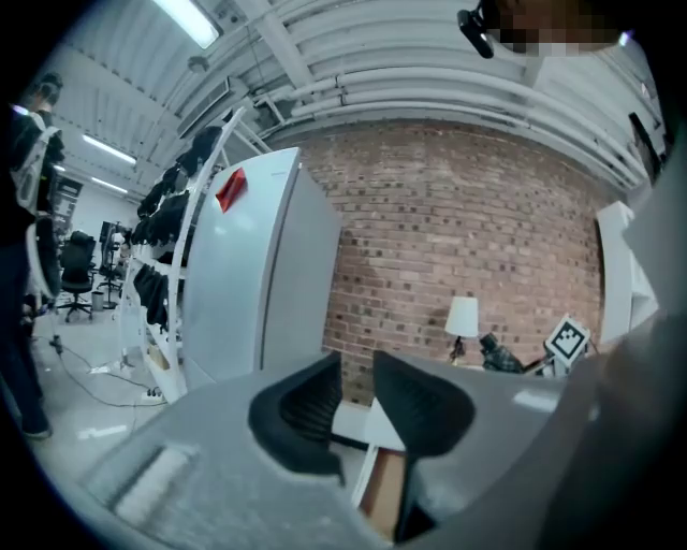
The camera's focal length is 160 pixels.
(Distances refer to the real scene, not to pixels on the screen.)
The straight-line distance between the spot at (x=409, y=271) and the spot at (x=404, y=338) is 38.1 cm.
Taking the spot at (x=272, y=207) as the reference, the spot at (x=448, y=320) is farther away by 25.6 cm.
The spot at (x=280, y=353) is at a depth of 52.1 cm.
Relative to the camera, the spot at (x=298, y=223) sits at a depth of 54.9 cm.
The image puts the spot at (x=409, y=271) at a depth of 88.1 cm.
The spot at (x=272, y=207) and the spot at (x=412, y=208) are 80.0 cm apart.
In camera coordinates, the spot at (x=404, y=338) has a depth of 84.0 cm.
